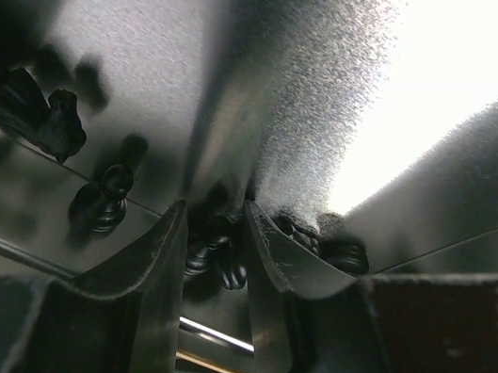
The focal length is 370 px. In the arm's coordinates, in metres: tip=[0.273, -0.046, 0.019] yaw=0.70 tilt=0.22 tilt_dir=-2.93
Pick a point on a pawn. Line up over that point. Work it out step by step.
Pawn: at (104, 198)
Going straight down, the gripper lands at: (217, 191)
Offset right in the picture: about -0.040 m
Offset up in the picture: about 0.008 m
Picture right, in the arm's axes = (cos(yaw), sin(yaw)) = (cos(0.70), sin(0.70)) = (0.765, 0.644)
Picture up, in the arm's axes = (-sin(yaw), cos(yaw)) = (-0.644, 0.765)
Move = offset right * picture right + offset up * picture up = -0.040 * (0.765, 0.644) + 0.008 * (-0.644, 0.765) = (-0.036, -0.020) m
Goal = tip + move = (0.273, -0.046) + (-0.036, -0.020) = (0.237, -0.066) m
Distance to move = sqrt((-0.036)^2 + (-0.020)^2) = 0.041 m
Lined up already (within 0.02 m)? 0.041 >= 0.02, so no
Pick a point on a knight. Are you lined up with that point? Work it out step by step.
Knight: at (57, 122)
Going straight down, the gripper lands at: (217, 191)
Offset right in the picture: about -0.045 m
Offset up in the picture: about 0.046 m
Picture right, in the arm's axes = (cos(yaw), sin(yaw)) = (cos(0.70), sin(0.70)) = (0.765, 0.644)
Picture up, in the arm's axes = (-sin(yaw), cos(yaw)) = (-0.644, 0.765)
Move = offset right * picture right + offset up * picture up = -0.045 * (0.765, 0.644) + 0.046 * (-0.644, 0.765) = (-0.064, 0.006) m
Goal = tip + move = (0.273, -0.046) + (-0.064, 0.006) = (0.209, -0.040) m
Distance to move = sqrt((-0.064)^2 + 0.006^2) = 0.064 m
Lined up (within 0.02 m)? 0.064 >= 0.02, so no
